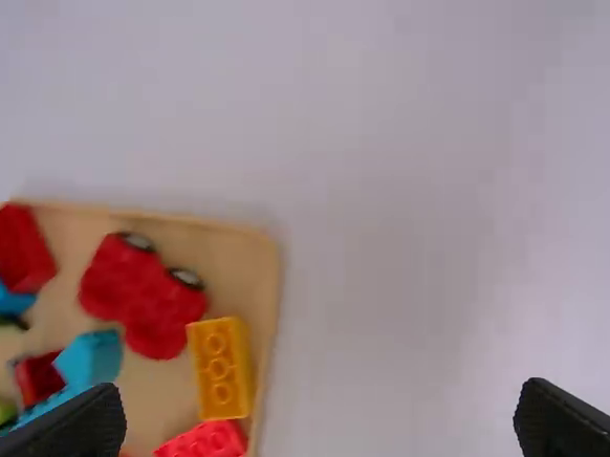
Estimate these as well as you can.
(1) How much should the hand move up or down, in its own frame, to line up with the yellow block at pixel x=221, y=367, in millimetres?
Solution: down by 111 mm
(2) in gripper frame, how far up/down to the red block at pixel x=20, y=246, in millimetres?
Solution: down by 60 mm
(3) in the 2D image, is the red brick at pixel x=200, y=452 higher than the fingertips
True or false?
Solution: false
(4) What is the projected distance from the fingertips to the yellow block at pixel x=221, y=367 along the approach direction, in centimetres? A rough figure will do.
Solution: 14 cm
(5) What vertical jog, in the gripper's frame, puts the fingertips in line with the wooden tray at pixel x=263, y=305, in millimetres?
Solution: down by 82 mm
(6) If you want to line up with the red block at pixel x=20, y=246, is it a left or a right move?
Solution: left
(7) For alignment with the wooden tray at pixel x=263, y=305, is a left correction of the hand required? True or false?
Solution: true
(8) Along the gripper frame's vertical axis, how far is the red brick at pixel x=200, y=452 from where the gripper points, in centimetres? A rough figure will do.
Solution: down by 17 cm
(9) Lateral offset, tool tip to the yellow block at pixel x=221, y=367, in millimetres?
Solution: left by 65 mm
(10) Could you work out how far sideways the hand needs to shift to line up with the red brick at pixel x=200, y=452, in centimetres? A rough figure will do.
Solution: left by 8 cm
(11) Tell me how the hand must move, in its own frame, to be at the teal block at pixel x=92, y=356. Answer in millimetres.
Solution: left by 156 mm; down by 113 mm; forward by 150 mm
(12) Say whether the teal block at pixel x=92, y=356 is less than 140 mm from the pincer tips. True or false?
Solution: false
